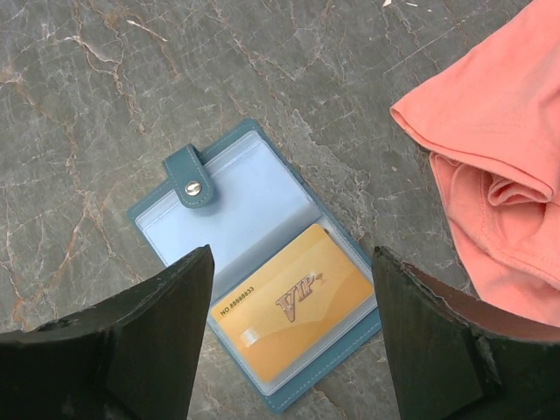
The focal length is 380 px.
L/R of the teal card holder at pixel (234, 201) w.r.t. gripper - left
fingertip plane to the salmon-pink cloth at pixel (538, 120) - 90 mm
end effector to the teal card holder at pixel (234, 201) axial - 72 mm
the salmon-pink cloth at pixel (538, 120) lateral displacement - right: 137 mm
